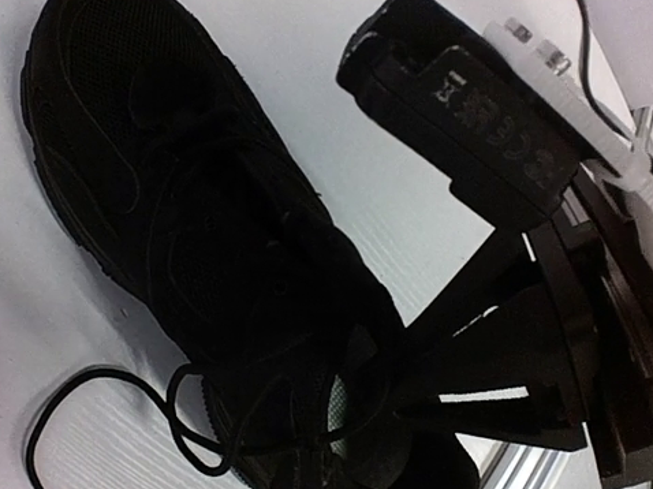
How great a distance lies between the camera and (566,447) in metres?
0.127

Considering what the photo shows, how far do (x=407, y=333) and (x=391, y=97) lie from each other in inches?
3.58

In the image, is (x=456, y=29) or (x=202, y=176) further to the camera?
(x=202, y=176)

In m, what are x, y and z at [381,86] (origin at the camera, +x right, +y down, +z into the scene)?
(0.009, -0.026, 0.075)

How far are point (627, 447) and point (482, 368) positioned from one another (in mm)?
44

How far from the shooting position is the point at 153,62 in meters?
0.145

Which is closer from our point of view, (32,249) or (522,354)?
(522,354)

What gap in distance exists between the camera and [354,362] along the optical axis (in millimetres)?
144

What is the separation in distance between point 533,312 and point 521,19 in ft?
1.279

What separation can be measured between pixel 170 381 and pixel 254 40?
18.7 cm

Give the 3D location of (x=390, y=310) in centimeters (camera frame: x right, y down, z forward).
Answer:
(2.1, 2.2, 15.2)

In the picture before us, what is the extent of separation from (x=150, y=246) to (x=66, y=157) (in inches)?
1.88

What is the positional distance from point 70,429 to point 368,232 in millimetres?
195

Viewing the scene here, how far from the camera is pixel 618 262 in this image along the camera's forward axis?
104 millimetres

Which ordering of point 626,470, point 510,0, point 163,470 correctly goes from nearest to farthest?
point 626,470
point 163,470
point 510,0

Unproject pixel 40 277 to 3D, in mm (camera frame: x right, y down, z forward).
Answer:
(-127, 16, 181)

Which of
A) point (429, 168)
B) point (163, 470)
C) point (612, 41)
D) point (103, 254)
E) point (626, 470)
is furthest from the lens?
point (612, 41)

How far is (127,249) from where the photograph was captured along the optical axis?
15.3 centimetres

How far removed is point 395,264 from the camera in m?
0.286

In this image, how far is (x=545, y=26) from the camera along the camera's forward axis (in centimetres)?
41.6

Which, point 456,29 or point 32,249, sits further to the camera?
point 32,249

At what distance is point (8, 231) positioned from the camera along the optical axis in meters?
0.173

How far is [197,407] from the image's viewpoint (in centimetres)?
21.6
